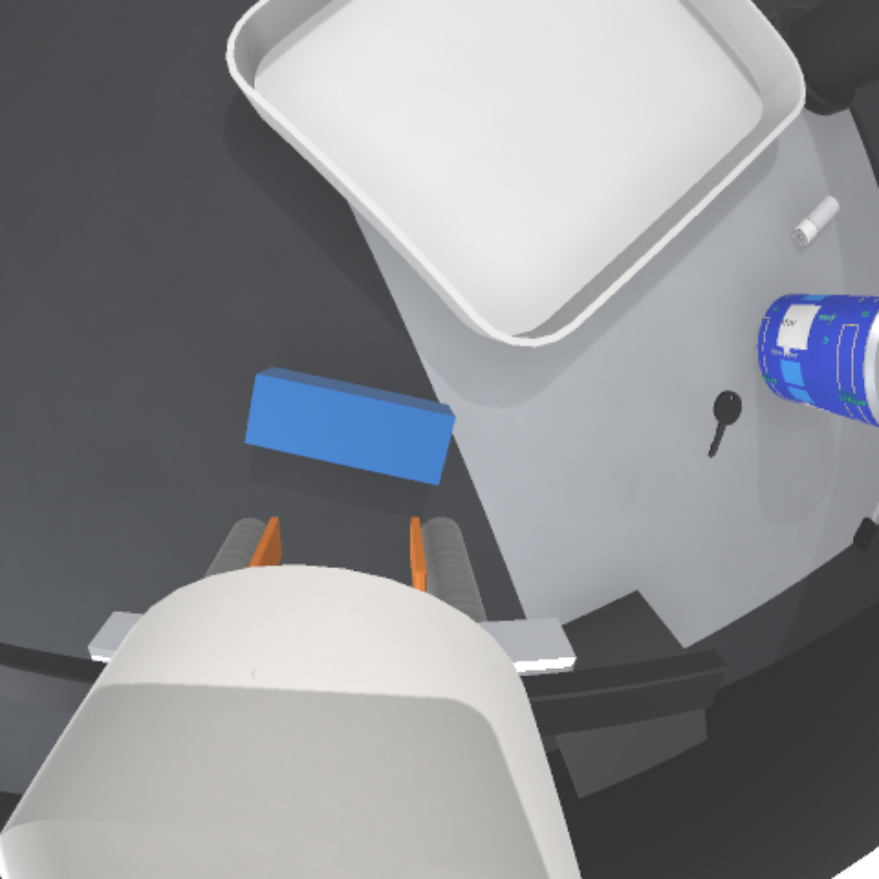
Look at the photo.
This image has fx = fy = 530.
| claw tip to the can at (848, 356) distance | 27.8 centimetres |
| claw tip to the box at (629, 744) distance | 24.9 centimetres |
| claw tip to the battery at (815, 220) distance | 37.9 centimetres |
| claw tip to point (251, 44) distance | 27.7 centimetres |
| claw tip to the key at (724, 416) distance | 29.5 centimetres |
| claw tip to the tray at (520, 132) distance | 26.1 centimetres |
